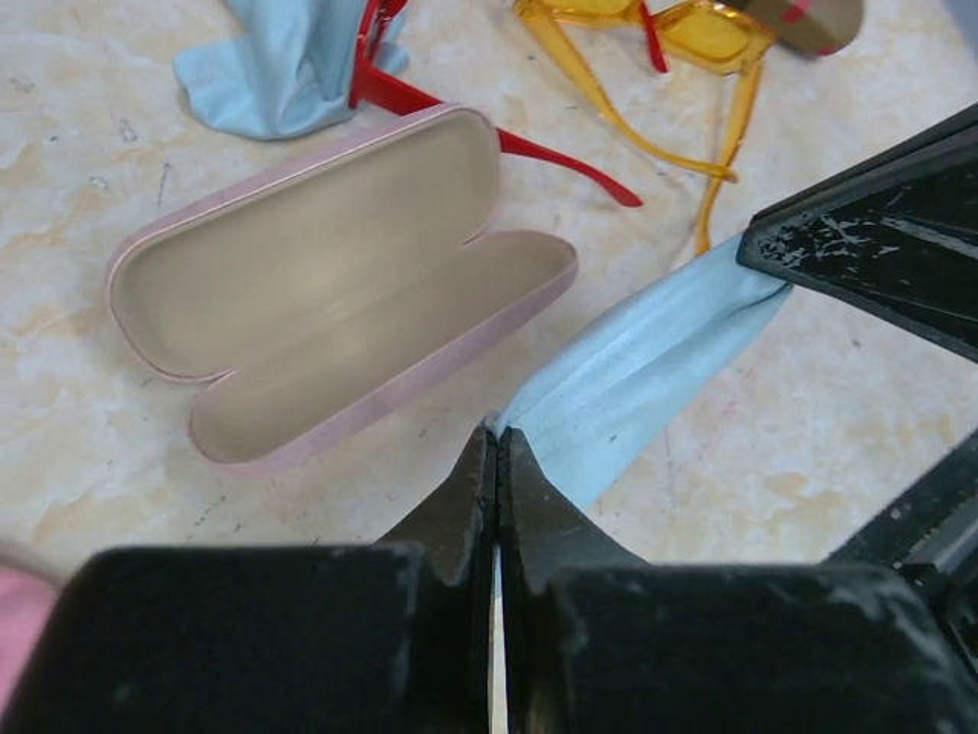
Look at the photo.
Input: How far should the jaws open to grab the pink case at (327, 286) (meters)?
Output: 0.090 meters
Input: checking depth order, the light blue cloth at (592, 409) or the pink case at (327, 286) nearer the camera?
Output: the light blue cloth
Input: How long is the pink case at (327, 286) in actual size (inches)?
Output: 6.1 inches
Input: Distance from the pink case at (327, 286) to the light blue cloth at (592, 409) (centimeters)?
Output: 14.0 centimeters
